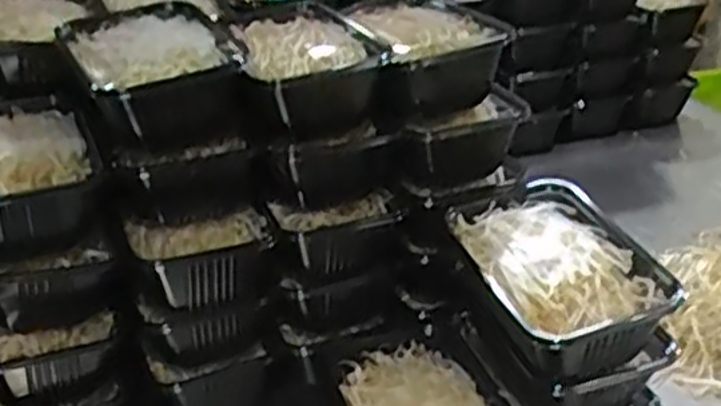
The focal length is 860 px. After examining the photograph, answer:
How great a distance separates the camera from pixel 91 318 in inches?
27.03

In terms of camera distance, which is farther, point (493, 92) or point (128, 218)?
point (493, 92)

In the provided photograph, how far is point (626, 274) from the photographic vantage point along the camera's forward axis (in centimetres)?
63.0

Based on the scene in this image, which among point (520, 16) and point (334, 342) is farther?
point (520, 16)

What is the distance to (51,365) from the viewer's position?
66.4 cm

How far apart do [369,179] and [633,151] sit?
675 mm

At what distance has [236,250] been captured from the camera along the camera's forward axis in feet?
2.190

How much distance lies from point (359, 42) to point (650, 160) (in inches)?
27.47

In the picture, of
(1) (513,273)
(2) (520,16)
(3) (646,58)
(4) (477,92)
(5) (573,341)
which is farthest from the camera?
(3) (646,58)

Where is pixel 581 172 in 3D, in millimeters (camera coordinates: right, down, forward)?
(311, -42, 1211)

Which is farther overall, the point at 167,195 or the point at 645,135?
the point at 645,135

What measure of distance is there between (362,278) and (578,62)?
0.612 metres

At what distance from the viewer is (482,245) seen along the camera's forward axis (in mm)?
671

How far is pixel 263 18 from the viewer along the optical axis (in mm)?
759

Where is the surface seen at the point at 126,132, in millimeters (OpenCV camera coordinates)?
(-174, -52, 635)

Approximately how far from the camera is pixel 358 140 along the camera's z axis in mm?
695

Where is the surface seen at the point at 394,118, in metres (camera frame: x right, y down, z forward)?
(0.028, -0.070, 0.706)

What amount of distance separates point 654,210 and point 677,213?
1.14 inches

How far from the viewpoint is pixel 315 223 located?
723 mm

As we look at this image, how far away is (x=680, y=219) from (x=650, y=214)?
3.6 cm

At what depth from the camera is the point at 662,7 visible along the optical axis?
1248mm

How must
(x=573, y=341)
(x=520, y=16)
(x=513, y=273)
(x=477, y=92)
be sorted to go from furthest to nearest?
1. (x=520, y=16)
2. (x=477, y=92)
3. (x=513, y=273)
4. (x=573, y=341)

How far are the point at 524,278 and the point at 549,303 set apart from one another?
0.028 meters
